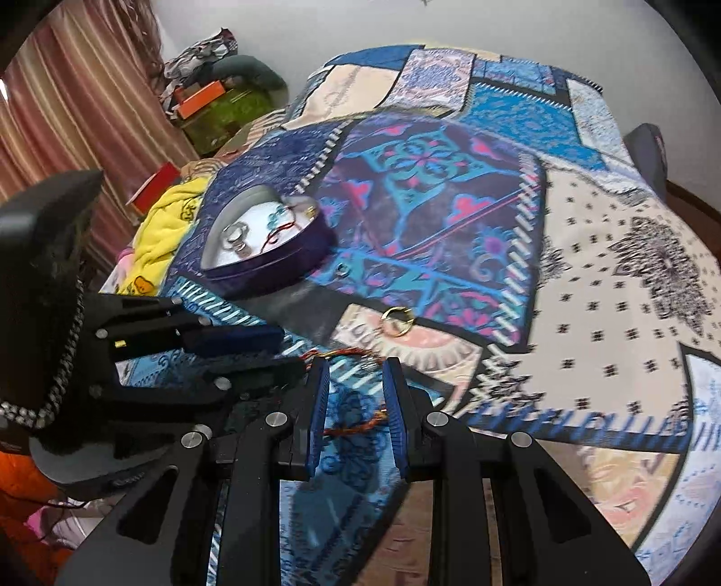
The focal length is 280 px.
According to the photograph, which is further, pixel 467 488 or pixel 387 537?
pixel 387 537

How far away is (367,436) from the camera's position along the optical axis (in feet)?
0.430

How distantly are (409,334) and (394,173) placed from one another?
0.136 m

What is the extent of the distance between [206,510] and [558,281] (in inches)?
8.15

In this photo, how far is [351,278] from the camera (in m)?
0.191

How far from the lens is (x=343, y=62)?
52.2cm

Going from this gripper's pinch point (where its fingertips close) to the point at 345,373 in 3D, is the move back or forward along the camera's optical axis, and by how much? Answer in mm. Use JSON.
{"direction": "forward", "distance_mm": 22}

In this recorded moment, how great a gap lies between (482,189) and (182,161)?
77.07 inches

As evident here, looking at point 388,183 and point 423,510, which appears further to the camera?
point 388,183

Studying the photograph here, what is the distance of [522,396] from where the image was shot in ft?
0.346

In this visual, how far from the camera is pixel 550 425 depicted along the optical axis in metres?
0.085

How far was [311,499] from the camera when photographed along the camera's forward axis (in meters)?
0.110

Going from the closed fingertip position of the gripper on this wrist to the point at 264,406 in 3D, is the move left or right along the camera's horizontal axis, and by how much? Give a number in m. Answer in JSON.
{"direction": "left", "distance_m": 0.042}

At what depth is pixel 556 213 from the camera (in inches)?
6.23

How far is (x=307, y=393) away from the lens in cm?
9.2

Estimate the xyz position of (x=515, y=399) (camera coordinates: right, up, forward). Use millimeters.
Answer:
(76, -47, 107)

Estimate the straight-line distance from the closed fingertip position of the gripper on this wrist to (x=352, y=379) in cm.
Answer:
2.1

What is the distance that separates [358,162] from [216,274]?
0.525 ft

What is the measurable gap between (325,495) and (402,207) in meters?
0.198

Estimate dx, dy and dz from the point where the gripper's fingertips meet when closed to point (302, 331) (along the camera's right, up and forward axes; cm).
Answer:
(-3.2, 1.6, 4.4)

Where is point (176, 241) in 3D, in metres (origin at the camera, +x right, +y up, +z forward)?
(-0.338, 0.109, 0.454)

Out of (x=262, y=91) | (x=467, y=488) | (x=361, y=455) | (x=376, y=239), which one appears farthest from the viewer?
(x=262, y=91)

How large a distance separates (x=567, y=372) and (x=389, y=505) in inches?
4.14

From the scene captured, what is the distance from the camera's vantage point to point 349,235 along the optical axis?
0.215 metres

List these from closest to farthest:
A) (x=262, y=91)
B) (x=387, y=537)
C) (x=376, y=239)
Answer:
(x=387, y=537) < (x=376, y=239) < (x=262, y=91)

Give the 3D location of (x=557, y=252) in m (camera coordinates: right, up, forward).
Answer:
(0.142, 0.032, 0.152)

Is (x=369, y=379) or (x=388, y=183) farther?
(x=388, y=183)
